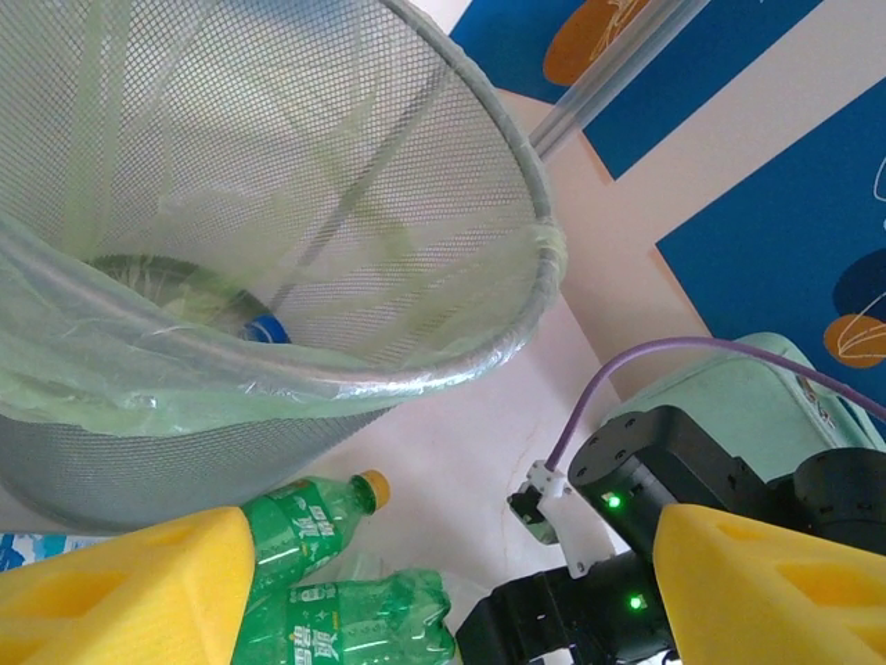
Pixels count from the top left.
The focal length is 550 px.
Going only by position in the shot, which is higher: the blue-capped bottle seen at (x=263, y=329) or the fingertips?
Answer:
The blue-capped bottle seen at (x=263, y=329)
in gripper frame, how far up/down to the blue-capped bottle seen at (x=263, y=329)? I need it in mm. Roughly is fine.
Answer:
124 down
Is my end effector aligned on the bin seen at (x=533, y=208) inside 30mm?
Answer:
No
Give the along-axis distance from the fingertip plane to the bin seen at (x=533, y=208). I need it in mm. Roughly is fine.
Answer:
211
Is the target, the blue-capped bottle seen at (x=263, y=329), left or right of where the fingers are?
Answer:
left
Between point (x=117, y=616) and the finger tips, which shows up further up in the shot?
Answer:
The finger tips
